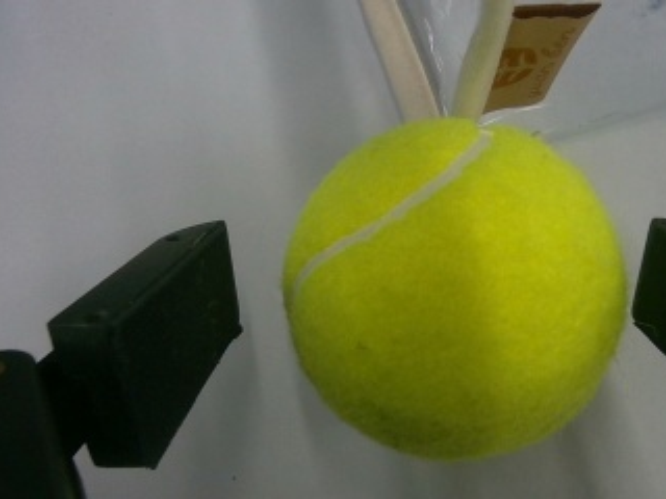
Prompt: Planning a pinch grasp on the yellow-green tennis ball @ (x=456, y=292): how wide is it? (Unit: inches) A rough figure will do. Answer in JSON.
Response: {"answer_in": 2}

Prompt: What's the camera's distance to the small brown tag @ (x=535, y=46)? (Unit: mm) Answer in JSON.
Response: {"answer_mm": 87}

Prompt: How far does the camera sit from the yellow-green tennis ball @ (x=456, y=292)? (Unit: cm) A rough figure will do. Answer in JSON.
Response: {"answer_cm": 6}

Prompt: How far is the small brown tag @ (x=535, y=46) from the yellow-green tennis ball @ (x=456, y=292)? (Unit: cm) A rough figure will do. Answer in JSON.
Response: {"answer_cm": 5}

